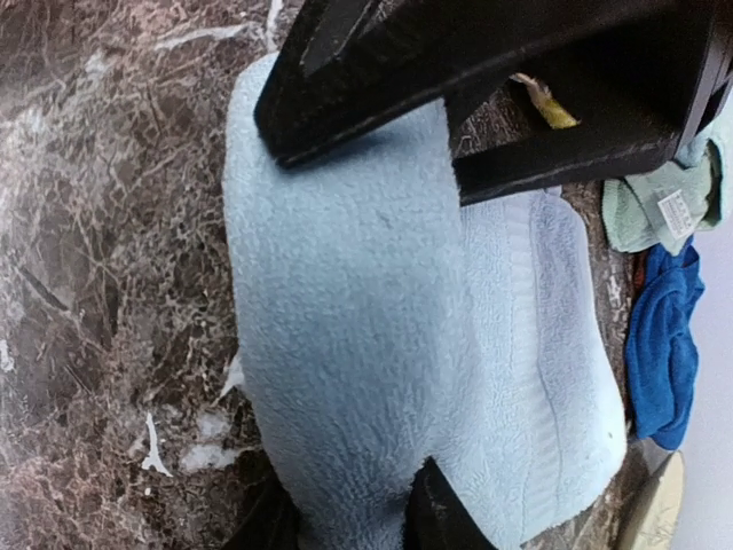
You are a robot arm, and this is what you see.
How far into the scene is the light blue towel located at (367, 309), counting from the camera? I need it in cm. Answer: Estimated at 6.9 centimeters.
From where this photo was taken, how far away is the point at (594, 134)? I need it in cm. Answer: Estimated at 7.6 centimeters.
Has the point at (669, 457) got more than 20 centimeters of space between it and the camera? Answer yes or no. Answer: yes
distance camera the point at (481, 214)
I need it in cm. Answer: Looks like 14.3 centimeters.
